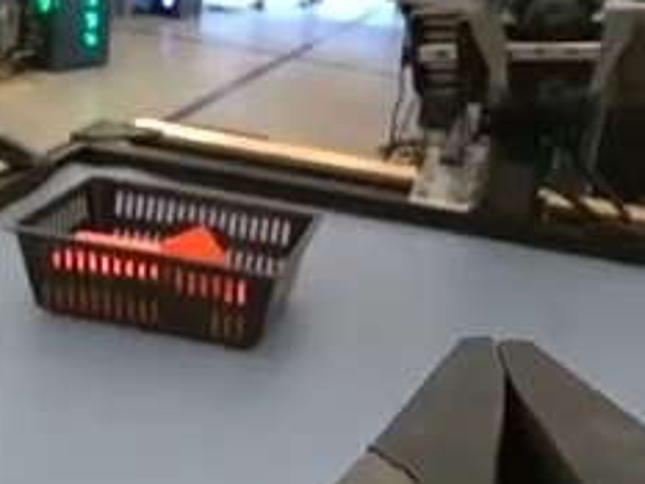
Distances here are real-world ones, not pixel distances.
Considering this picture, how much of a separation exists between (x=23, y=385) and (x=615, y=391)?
0.322 metres

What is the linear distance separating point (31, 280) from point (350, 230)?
10.61 inches

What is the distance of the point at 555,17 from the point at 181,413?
323 millimetres

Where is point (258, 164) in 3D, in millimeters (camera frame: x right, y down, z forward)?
(-55, -70, 814)

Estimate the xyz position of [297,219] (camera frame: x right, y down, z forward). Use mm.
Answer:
(-14, -14, 574)

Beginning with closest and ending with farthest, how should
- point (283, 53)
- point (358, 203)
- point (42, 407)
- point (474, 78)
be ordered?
point (42, 407) → point (474, 78) → point (358, 203) → point (283, 53)

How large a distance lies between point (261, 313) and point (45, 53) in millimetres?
4458

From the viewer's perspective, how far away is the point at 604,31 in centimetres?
52.5

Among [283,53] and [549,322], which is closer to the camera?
[549,322]

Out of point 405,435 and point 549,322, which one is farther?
point 549,322

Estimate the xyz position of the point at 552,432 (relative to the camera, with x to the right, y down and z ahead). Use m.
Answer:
(0.020, 0.017, 0.077)

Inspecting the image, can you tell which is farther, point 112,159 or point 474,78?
point 112,159

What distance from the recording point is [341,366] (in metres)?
0.508

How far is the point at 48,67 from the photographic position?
15.071 ft

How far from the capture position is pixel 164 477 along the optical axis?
39.8 centimetres

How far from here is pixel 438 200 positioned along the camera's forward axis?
74.5cm

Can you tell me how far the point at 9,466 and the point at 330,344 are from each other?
0.647 ft

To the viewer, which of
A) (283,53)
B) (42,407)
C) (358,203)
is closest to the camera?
(42,407)

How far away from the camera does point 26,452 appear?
407mm

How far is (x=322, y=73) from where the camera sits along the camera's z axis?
4816 mm

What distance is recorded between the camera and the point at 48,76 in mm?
4497

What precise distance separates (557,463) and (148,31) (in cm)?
533.1

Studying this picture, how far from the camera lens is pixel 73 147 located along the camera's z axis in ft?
2.548
